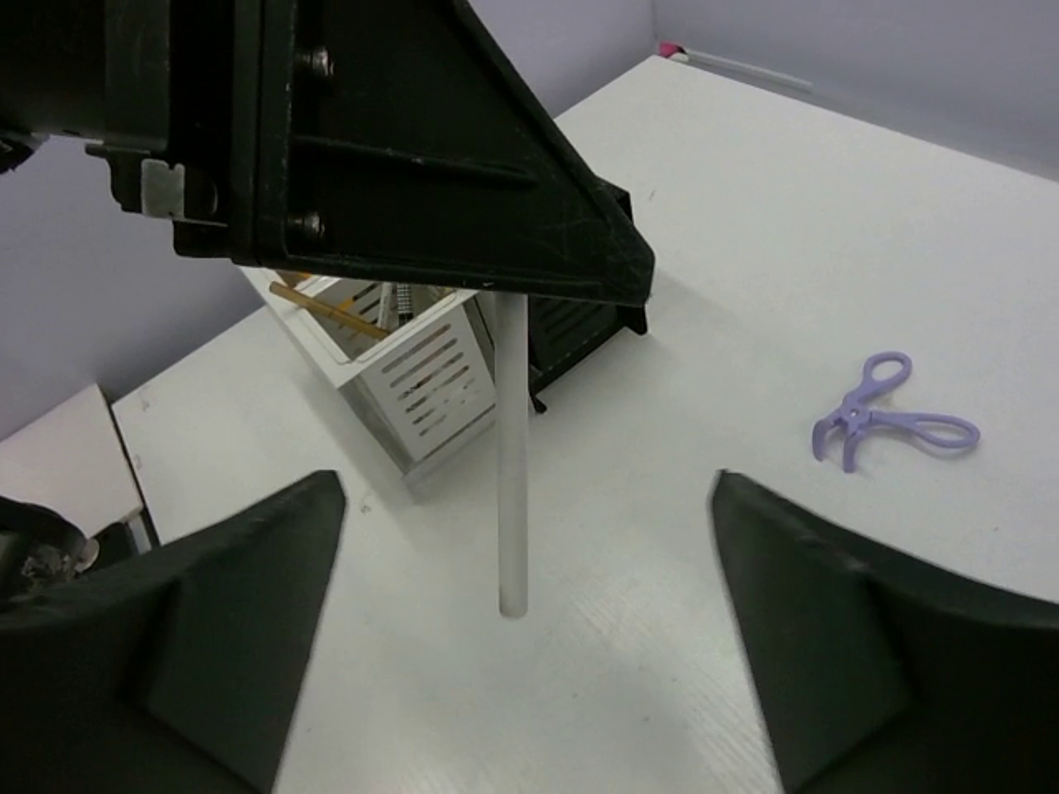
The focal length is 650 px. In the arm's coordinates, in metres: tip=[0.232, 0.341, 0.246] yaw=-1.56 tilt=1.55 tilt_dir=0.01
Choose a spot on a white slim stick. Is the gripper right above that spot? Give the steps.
White slim stick: pixel (513, 323)
Where the gripper would land: (634, 734)
Offset right in the picture ≈ 0.004 m
Offset up in the picture ≈ 0.025 m
Picture right, in the arm's axes = (cos(yaw), sin(yaw)) = (cos(-1.56), sin(-1.56)) = (0.011, -1.000)
Picture up, in the arm's axes = (-sin(yaw), cos(yaw)) = (1.000, 0.011)
Move = offset right · picture right + offset up · picture up = 0.004 · (0.011, -1.000) + 0.025 · (1.000, 0.011) = (0.025, -0.004) m
New position = tip + move = (0.232, 0.341) + (0.025, -0.004) = (0.257, 0.337) m
Length of the move = √(0.025² + (-0.004)²) = 0.025 m
Lined up (within 0.02 m)? 0.025 ≥ 0.02, so no
